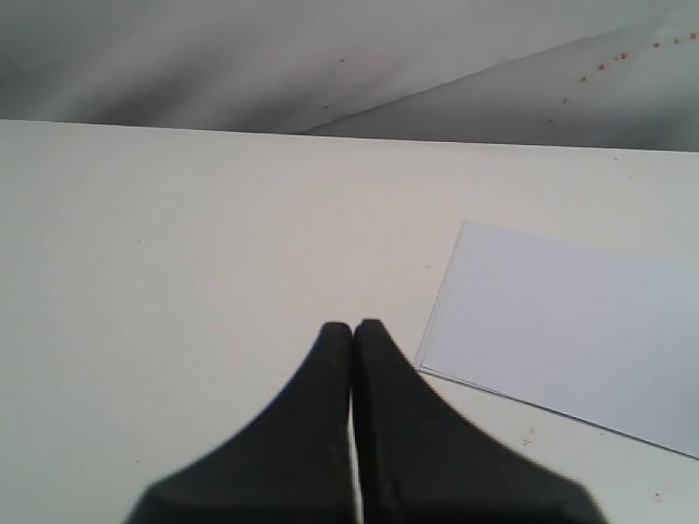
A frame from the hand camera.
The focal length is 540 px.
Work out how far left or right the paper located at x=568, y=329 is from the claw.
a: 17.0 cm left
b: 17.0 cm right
b
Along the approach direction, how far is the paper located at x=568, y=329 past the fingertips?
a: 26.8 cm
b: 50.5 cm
a
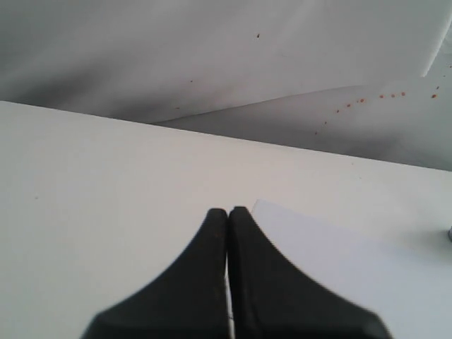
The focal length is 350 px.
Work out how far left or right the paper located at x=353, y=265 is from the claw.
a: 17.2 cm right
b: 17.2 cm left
a
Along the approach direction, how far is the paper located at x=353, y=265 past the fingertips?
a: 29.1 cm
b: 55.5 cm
a
